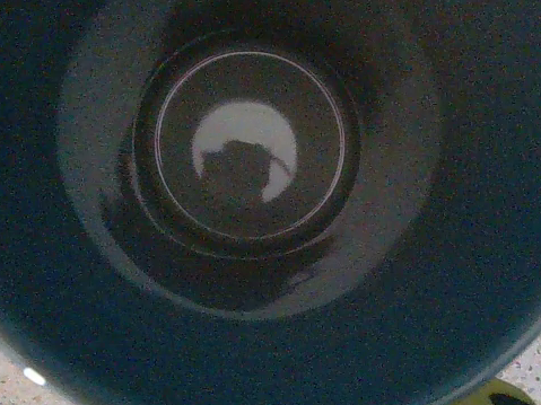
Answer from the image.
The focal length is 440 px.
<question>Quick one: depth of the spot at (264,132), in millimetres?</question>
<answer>Depth: 149 mm.</answer>
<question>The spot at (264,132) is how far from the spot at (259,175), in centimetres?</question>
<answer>1.5 cm</answer>
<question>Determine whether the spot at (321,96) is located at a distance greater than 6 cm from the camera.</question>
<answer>yep</answer>
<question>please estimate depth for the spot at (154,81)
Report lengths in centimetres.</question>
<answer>Maybe 13.7 cm.</answer>
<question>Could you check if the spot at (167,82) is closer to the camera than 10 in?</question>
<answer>yep</answer>
